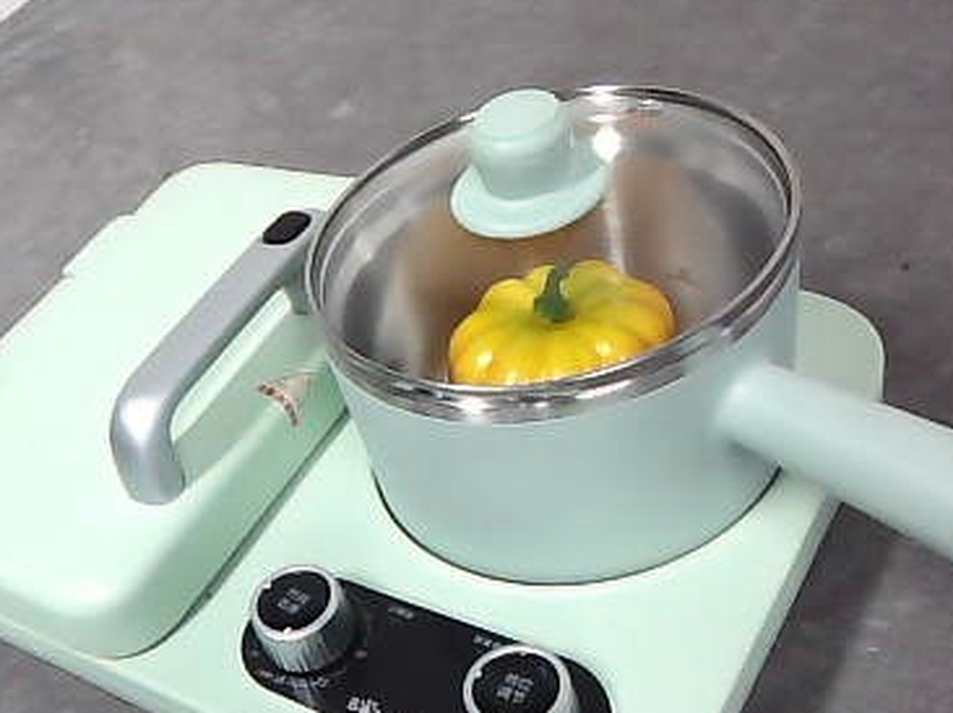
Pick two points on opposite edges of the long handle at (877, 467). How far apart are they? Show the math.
True span ≈ 2.7 cm
Opposite edges: (862, 507), (899, 413)
Span in the image = √((899 − 862)² + (507 − 413)²) = 101 px
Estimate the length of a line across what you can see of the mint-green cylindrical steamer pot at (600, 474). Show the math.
True span ≈ 15.7 cm
Opposite edges: (663, 89), (680, 552)
Span in the image = √((680 − 663)² + (552 − 89)²) = 463 px
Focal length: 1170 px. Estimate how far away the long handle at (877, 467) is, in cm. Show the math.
Depth = focal length × true span ÷ span in the image = 1170 × 2.7 ÷ 101 = 31.3 cm
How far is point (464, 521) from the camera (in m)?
0.388
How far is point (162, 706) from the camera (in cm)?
42.8
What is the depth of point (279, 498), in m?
0.464
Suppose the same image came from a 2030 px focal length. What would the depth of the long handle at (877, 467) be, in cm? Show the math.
Depth = focal length × true span ÷ span in the image = 2030 × 2.7 ÷ 101 = 54.3 cm
